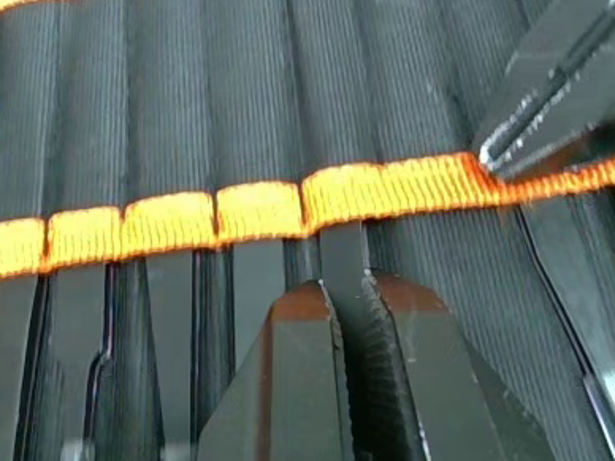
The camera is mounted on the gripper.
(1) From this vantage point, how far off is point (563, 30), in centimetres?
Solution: Approx. 10 centimetres
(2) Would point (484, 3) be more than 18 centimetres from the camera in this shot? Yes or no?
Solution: No
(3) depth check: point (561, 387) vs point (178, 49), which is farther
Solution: Point (178, 49)
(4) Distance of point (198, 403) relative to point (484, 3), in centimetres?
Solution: Approx. 9 centimetres
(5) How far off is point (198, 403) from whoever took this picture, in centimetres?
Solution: Approx. 10 centimetres
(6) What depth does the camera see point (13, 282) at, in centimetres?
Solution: Approx. 11 centimetres
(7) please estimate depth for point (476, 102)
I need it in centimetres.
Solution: Approx. 11 centimetres
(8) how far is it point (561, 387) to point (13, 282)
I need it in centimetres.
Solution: Approx. 9 centimetres
